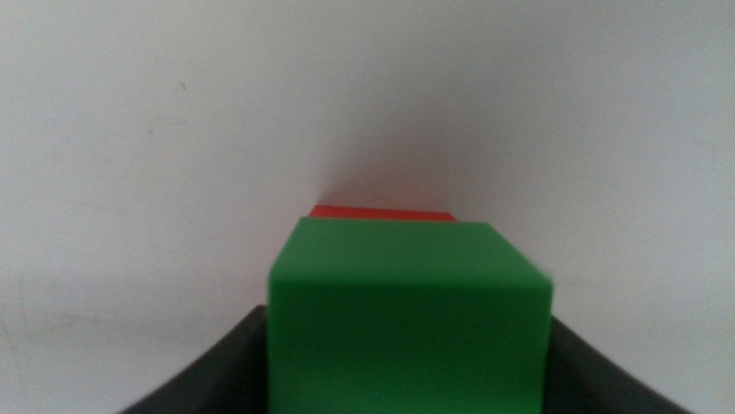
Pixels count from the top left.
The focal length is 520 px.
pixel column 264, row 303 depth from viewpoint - 19 cm
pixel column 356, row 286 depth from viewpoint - 9 cm
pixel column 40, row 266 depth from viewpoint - 18 cm
